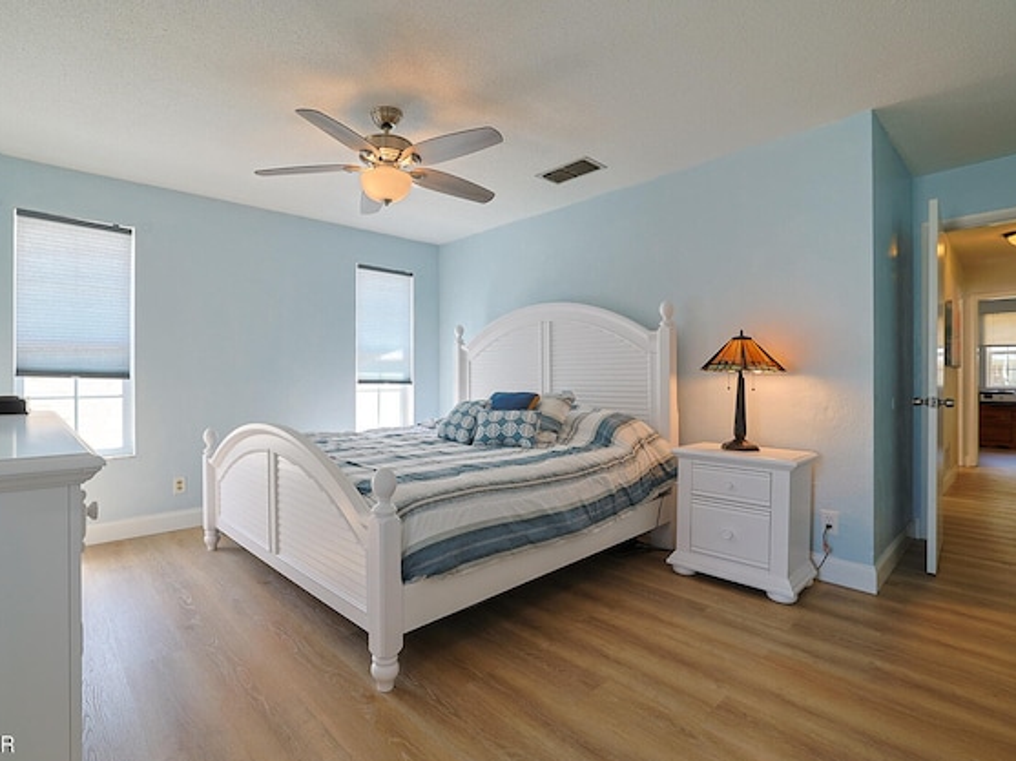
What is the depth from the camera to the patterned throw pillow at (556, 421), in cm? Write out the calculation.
Edge pixels: (556, 392), (556, 443)
Real size across the view ≈ 33.6 cm
Size in the image = 443 - 392 = 51 px
Focal length ≈ 510 px
Depth = focal length × real size / size in the image = 510 × 33.6 / 51 = 336.0 cm
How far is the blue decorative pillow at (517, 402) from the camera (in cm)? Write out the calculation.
Edge pixels: (488, 401), (539, 401)
Real size across the view ≈ 34.9 cm
Size in the image = 539 - 488 = 51 px
Depth = focal length × real size / size in the image = 510 × 34.9 / 51 = 349.0 cm
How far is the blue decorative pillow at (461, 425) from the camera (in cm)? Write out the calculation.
Edge pixels: (438, 437), (485, 400)
Real size across the view ≈ 40.0 cm
Size in the image = √((485 - 438)² + (437 - 400)²) = 60 px
Depth = focal length × real size / size in the image = 510 × 40.0 / 60 = 340.0 cm
